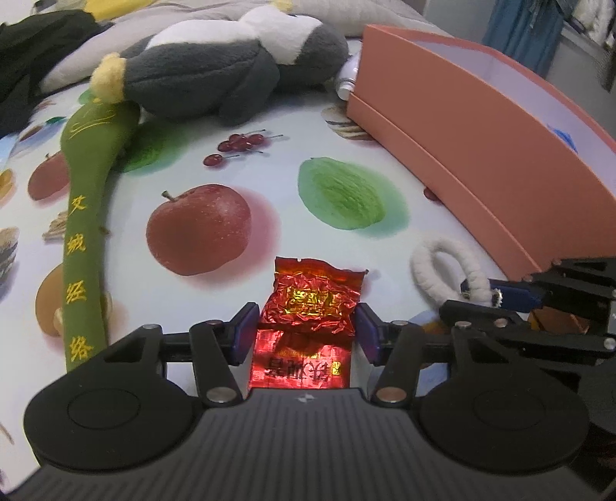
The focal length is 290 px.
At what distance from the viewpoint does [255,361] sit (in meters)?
0.142

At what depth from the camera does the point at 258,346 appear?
14.6cm

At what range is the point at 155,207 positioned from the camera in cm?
21.5

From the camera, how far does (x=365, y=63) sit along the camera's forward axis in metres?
0.262

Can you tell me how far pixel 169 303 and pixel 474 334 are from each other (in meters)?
0.172

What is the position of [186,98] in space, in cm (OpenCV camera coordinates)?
(-11.4, -13.6, 23.2)

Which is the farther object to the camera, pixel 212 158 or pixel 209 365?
pixel 212 158

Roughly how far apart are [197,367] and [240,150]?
23.4 centimetres

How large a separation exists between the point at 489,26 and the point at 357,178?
250.4 cm

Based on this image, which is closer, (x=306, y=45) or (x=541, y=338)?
(x=541, y=338)

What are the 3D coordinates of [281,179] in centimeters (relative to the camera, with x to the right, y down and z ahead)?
(-2.2, -5.4, 24.5)

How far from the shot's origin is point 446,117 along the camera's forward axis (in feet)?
0.679

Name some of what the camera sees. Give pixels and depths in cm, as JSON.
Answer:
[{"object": "grey plush toy", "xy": [216, 73], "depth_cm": 23.2}, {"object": "red foil packet", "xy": [312, 305], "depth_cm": 15.1}, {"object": "green embroidered stick", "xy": [86, 216], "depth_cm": 16.7}]

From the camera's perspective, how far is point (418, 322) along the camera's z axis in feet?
0.578

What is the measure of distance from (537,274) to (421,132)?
0.164 metres

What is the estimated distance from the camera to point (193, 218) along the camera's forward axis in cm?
21.2

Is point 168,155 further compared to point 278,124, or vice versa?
point 278,124

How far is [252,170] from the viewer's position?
0.250 meters
